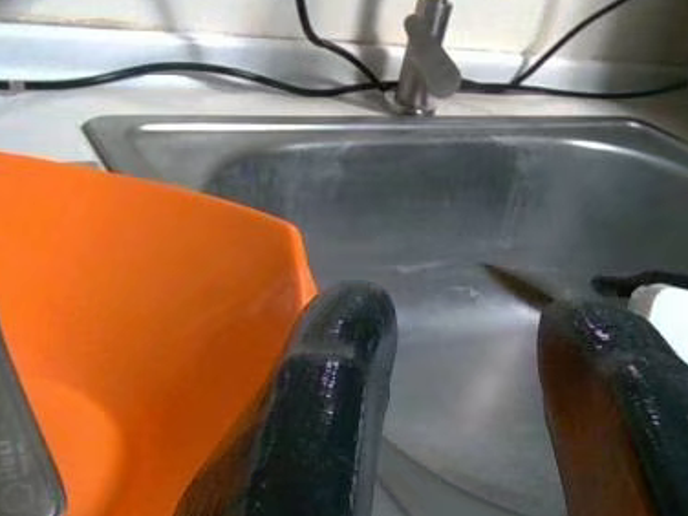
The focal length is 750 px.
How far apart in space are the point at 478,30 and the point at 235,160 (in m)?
0.321

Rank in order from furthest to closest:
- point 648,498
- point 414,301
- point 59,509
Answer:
point 414,301 → point 59,509 → point 648,498

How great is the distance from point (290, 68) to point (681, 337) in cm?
39.1

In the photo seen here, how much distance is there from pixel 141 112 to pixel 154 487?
1.095 ft

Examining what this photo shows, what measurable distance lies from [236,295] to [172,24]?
364 mm

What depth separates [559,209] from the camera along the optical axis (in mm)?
675

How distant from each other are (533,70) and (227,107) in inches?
13.13

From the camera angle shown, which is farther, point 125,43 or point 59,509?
point 125,43

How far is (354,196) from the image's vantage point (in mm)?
558

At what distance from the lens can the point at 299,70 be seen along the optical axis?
59.1cm

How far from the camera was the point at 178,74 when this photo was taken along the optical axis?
544mm

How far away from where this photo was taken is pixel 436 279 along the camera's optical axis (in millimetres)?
650

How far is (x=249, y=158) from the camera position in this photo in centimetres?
48.5

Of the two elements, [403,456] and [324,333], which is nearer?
[324,333]

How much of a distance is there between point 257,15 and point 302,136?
4.58 inches

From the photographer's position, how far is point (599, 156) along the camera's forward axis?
658 mm

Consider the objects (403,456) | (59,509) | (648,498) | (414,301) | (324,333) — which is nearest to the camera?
(648,498)

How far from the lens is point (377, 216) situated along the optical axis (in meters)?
0.580

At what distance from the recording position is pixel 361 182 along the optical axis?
21.90 inches

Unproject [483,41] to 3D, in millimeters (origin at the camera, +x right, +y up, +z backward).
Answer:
(133, 204, -690)

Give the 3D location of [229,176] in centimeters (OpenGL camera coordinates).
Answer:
(-7.0, 5.0, -46.8)

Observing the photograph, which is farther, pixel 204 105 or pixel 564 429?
pixel 204 105

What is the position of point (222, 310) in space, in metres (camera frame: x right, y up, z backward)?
(-0.038, -0.017, -0.238)
